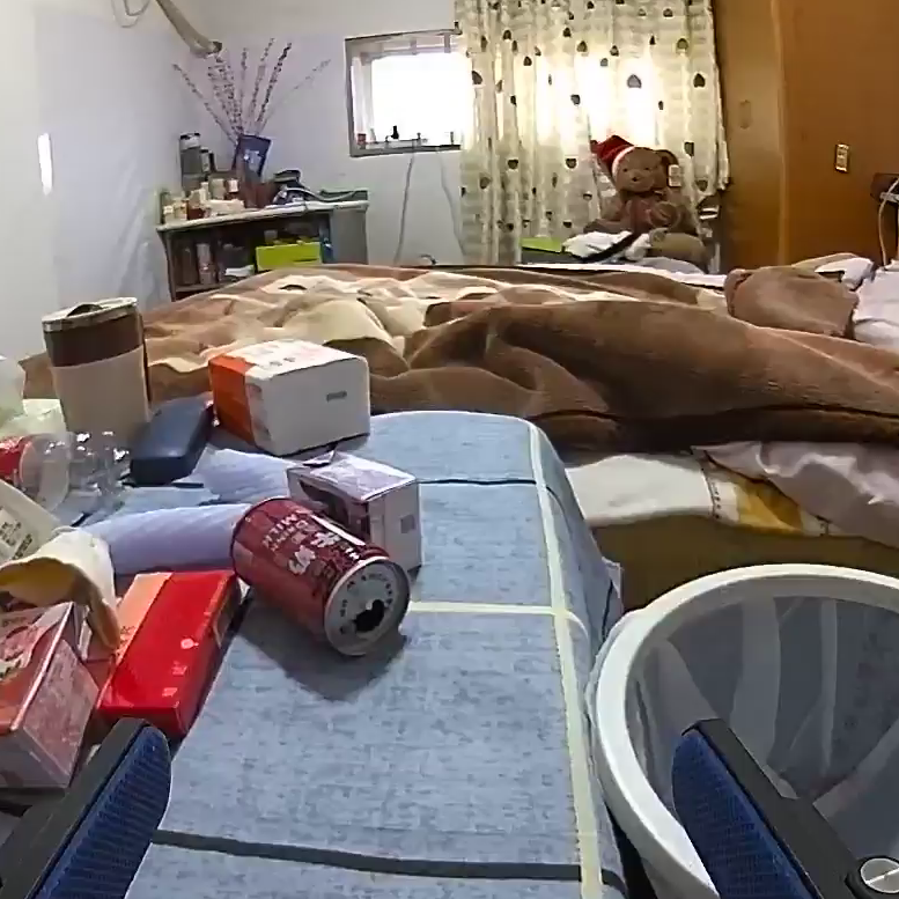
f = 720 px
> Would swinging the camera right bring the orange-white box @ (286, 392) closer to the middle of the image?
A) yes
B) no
B) no
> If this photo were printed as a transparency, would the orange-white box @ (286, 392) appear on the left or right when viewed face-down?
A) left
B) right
B) right
